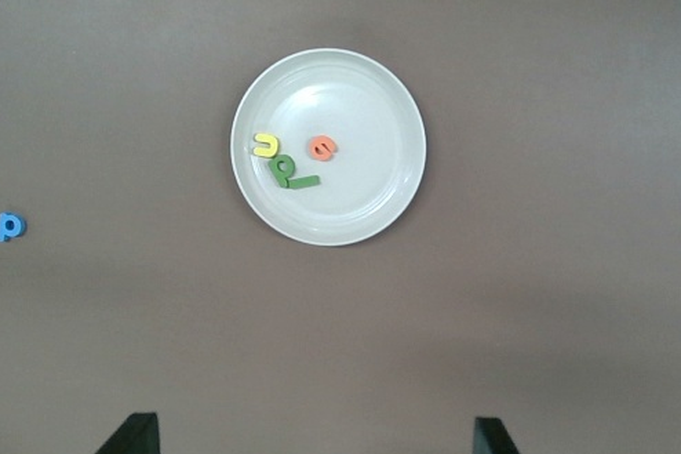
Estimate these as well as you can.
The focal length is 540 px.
To grasp the beige plate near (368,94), the jaws have to slide right.
The camera is separated from the beige plate by 21.5 inches.
